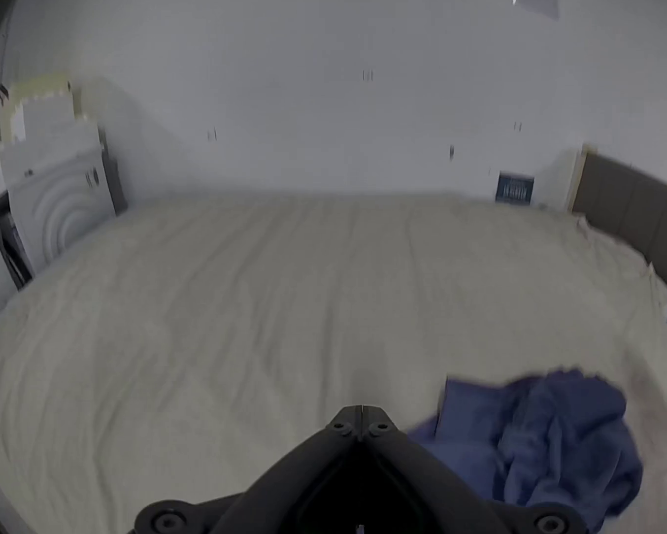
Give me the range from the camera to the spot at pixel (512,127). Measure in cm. 87.5cm from the camera.
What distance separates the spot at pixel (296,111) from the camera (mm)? Approximately 973mm.
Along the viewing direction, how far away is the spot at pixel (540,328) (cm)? About 37.4cm from the camera.
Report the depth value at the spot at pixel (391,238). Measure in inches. 26.0in or so.
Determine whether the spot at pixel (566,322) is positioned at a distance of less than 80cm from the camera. yes
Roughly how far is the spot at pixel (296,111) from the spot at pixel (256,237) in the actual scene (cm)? Approximately 60.0cm.
